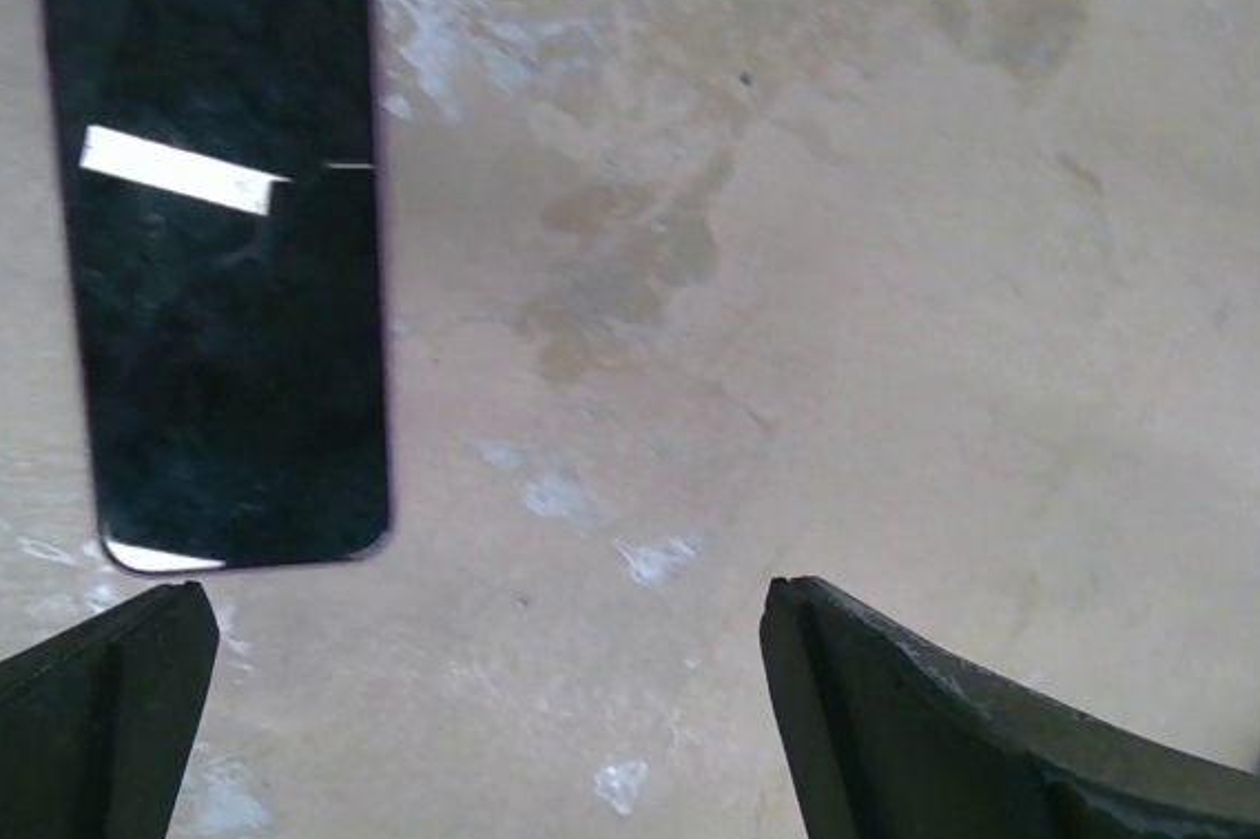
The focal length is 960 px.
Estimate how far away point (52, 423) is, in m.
0.223
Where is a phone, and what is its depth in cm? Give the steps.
Position in the image: (204, 21)
Edges: (68, 253), (380, 230)
Size in pixels = sqrt((380 - 68)**2 + (253 - 230)**2) = 313 px
True size ~ 7.0 cm
Depth = focal length * true size / size in pixels = 960 * 7.0 / 313 = 21.5 cm
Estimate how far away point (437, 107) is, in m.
0.228
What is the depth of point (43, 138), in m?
0.211
